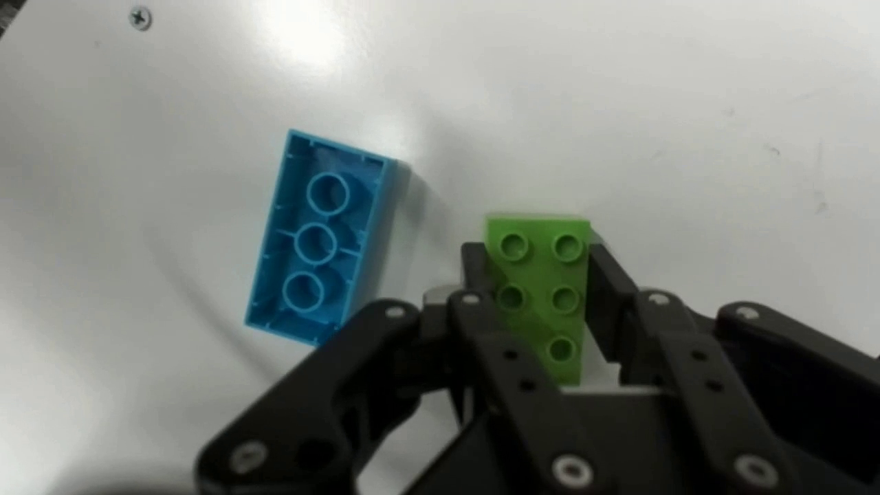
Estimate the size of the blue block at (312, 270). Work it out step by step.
Actual size ≈ 6.4 cm
Opposite edges: (296, 339), (344, 145)
Apparent size = √((344 − 296)² + (339 − 145)²) = 200 px
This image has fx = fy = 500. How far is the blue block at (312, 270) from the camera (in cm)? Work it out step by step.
Distance = focal length × actual size / apparent size = 500 × 6.4 / 200 = 16.0 cm
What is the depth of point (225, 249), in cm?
18.3
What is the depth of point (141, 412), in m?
0.196
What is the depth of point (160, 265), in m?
0.186
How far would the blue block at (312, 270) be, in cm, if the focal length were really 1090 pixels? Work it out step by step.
Distance = focal length × actual size / apparent size = 1090 × 6.4 / 200 = 34.9 cm
